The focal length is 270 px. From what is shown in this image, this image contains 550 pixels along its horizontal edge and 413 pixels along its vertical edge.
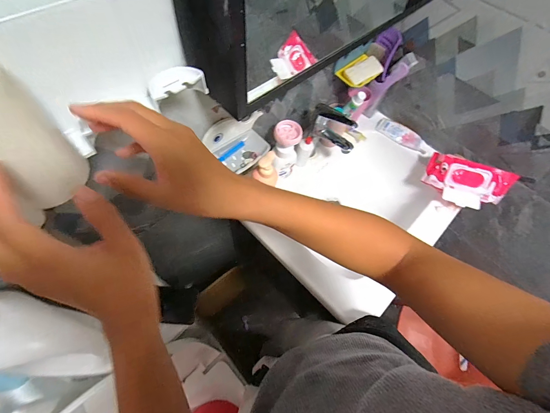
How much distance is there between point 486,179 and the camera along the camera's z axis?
2.244ft

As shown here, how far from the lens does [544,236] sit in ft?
2.402

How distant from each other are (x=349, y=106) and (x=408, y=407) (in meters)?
0.622

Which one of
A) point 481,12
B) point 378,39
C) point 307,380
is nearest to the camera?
point 307,380

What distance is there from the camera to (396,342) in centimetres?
46.4

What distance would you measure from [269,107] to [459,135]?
0.542 metres

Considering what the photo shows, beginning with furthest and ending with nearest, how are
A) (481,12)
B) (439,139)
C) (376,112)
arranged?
(376,112) → (439,139) → (481,12)

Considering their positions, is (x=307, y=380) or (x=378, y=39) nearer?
(x=307, y=380)

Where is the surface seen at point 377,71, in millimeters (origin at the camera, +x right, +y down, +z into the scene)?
(268, -353, 702)

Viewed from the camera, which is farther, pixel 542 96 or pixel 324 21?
pixel 324 21

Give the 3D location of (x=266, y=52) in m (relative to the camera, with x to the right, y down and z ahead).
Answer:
(-0.034, -0.592, 1.037)

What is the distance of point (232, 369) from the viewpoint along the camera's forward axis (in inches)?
32.51

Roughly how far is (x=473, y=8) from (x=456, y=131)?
0.942 feet

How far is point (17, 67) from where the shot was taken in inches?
8.54

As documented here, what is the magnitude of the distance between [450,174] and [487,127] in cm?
14.2

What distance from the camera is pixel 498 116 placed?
654 millimetres

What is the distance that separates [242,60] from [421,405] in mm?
370

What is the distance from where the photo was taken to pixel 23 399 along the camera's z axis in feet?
1.690

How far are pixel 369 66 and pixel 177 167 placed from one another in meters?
0.670

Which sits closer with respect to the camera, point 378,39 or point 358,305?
point 358,305

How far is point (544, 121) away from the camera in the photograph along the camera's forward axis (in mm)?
598

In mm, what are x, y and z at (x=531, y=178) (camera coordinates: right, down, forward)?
(642, -71, 675)

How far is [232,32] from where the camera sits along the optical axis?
0.273m
